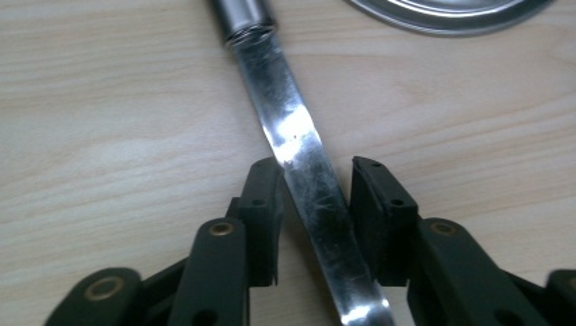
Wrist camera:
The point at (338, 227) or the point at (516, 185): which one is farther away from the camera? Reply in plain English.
Of the point at (338, 227) and the point at (516, 185), the camera is farther from the point at (516, 185).
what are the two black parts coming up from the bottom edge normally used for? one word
gripping
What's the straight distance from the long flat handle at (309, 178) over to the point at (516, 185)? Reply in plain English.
Taking depth into account, the long flat handle at (309, 178) and the point at (516, 185) are 9.4 cm apart.
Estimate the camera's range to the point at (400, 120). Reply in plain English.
The distance from the camera to the point at (400, 120) is 12.0 cm.
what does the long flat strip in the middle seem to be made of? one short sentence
it looks like it's made of shiny, scratched metal.
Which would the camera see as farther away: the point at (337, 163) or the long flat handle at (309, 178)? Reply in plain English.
Given the point at (337, 163) and the long flat handle at (309, 178), the farther one from the lens is the point at (337, 163).
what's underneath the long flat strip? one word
table
